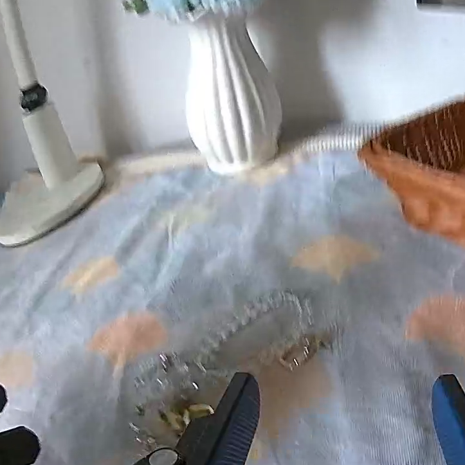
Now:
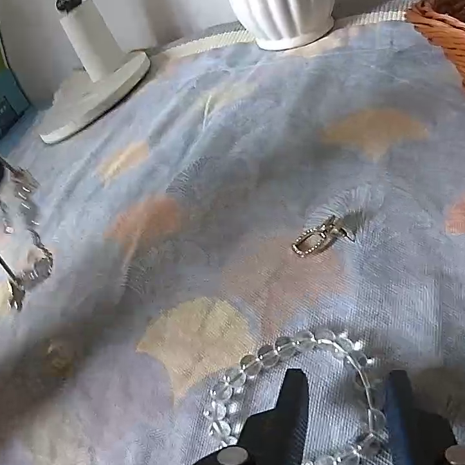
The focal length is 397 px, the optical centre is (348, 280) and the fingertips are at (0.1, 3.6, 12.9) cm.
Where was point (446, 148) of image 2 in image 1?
[395, 268]
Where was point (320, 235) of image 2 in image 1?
[302, 349]
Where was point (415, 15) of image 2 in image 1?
[366, 154]
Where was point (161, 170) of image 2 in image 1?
[135, 287]
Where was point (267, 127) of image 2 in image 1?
[233, 251]
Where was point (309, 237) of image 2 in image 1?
[293, 351]
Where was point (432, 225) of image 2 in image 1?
[394, 333]
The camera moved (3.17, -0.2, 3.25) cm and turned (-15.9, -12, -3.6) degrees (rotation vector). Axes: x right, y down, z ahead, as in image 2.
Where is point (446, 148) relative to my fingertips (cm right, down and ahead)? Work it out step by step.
In image 1: (395, 268)
Lens distortion: too large to triangulate
Depth by eye ~ 19.7 cm
Right of the camera ~ 5.1 cm
Down from the camera ~ -7.0 cm
From the fingertips = (right, down, depth) - fingertips = (5.1, -7.0, 19.7) - (0.1, 3.6, 12.9) = (5.0, -10.6, 6.8) cm
Between the fingers? no
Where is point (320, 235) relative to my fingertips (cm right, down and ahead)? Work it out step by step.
In image 1: (302, 349)
Lens distortion: small
With the camera's turn undone = (302, 349) rotated by (15.9, 12, 3.6) degrees = (385, 237)
Disparity in x = 385 - 320 = 65 px
Pixels from centre = 385 - 348 = 37 px
Depth = (focal length * move right - pixels from centre * move ahead) / disparity = (397 * 3.17 - 37 * 3.25) / 65 = (1258.49 - 120.25) / 65 = 1138.24 / 65 = 17.5 cm
Right of the camera = (x - centre x) * depth / focal length = (320 - 348) * 17.5 / 397 = -1.2 cm
Down from the camera = (y - centre y) * depth / focal length = (235 - 280) * 17.5 / 397 = -2.0 cm
From the fingertips = (right, down, depth) - fingertips = (-1.2, -2.0, 17.5) - (0.1, 3.6, 12.9) = (-1.3, -5.6, 4.6) cm
Between the fingers? no
